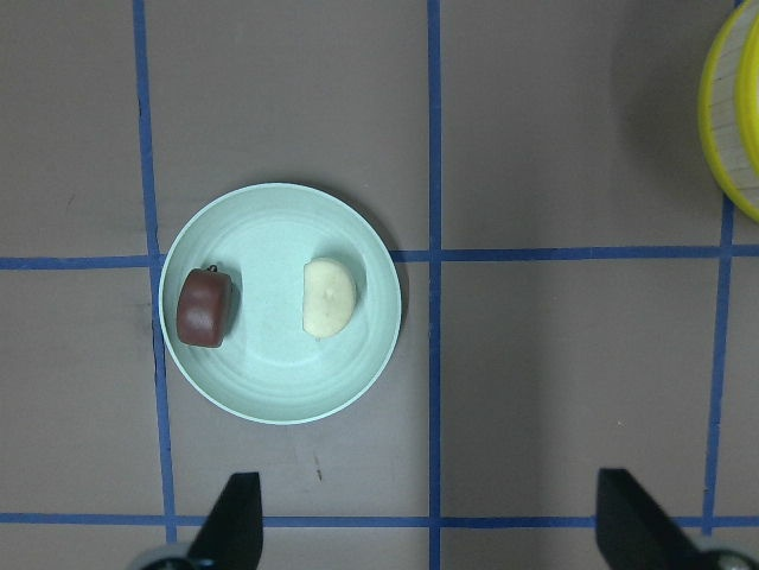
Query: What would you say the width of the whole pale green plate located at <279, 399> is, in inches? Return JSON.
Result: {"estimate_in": 7.9}
